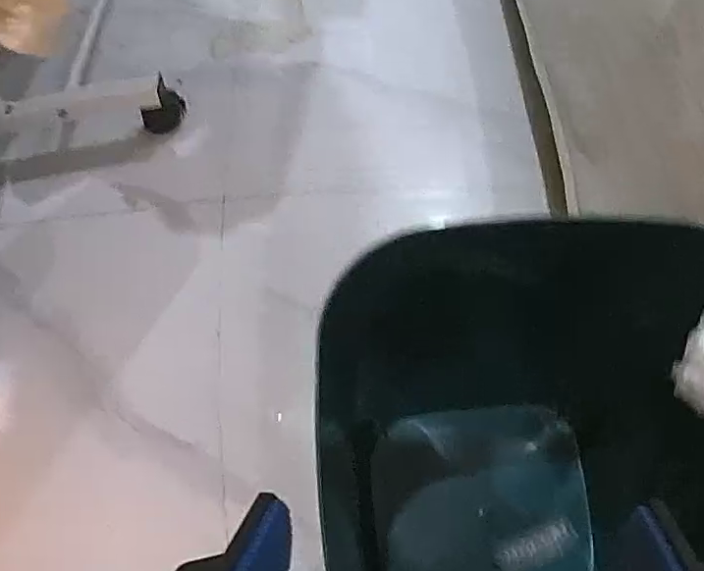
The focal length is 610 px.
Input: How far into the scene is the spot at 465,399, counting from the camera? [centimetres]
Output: Looks like 47.3 centimetres.
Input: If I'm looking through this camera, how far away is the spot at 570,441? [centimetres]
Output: The spot at 570,441 sits about 47.4 centimetres away.
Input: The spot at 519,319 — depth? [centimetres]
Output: About 33.6 centimetres from the camera.
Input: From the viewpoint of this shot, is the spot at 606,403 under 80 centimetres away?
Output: yes
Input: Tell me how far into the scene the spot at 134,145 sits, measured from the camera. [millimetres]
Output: It's 623 millimetres away.
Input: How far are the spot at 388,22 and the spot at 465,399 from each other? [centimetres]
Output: Looks like 49.0 centimetres.
